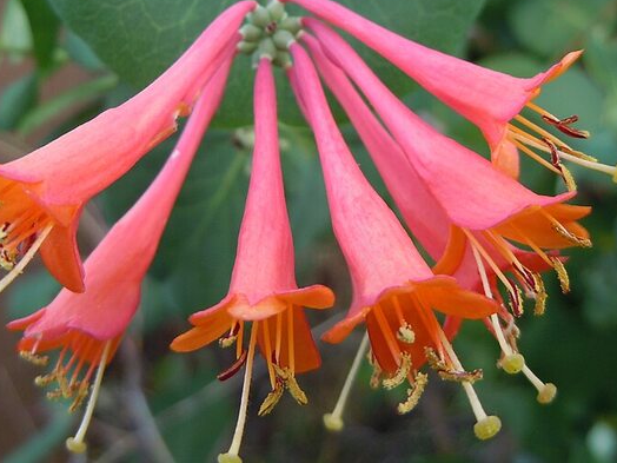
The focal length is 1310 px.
[INFO] lens-to-coral pink flower tube at (111, 279) distance: 0.139 m
